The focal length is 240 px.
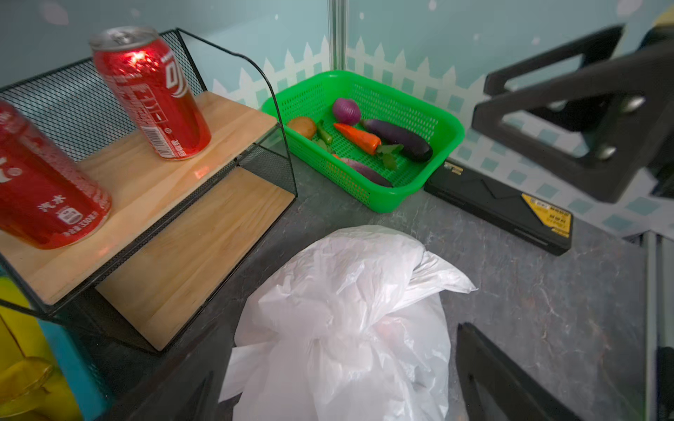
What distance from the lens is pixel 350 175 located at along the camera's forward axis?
380mm

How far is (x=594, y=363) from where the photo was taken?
30.5 cm

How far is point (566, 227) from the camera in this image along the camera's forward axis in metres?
0.40

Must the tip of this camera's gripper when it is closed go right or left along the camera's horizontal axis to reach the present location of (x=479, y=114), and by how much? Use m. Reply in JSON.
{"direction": "right", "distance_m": 0.085}

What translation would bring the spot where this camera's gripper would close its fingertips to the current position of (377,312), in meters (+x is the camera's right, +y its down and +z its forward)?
(0.033, 0.039, 0.113)

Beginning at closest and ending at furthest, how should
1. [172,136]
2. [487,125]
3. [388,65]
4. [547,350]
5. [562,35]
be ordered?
1. [487,125]
2. [172,136]
3. [547,350]
4. [562,35]
5. [388,65]

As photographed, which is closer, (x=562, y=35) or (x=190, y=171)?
(x=190, y=171)

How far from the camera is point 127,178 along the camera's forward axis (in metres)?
0.27

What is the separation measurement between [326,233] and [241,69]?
0.35 m

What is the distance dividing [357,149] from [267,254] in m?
0.30

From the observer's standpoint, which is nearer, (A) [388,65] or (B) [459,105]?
(B) [459,105]

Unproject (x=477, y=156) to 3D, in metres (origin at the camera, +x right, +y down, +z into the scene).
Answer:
(0.323, -0.104, 0.559)

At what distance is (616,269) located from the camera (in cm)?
38.3

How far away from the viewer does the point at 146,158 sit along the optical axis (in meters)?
0.29

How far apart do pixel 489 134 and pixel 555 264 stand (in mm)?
382

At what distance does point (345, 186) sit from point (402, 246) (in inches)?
8.85

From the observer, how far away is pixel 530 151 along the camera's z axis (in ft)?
0.45

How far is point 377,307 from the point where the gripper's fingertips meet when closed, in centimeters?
12.3

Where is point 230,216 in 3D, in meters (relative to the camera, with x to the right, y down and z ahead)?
(-0.201, 0.023, 0.425)

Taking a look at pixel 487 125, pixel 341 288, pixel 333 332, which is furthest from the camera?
pixel 341 288

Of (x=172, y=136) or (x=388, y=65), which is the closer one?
(x=172, y=136)

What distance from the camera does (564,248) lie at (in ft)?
1.26

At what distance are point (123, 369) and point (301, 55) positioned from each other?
62.3 cm

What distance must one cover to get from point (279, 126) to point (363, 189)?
0.543 ft

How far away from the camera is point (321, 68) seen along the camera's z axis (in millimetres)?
638

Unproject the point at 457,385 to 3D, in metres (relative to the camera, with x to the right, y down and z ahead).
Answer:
(0.041, 0.060, 0.083)

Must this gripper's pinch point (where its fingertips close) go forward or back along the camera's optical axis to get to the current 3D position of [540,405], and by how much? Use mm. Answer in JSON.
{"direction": "back", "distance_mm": 41}
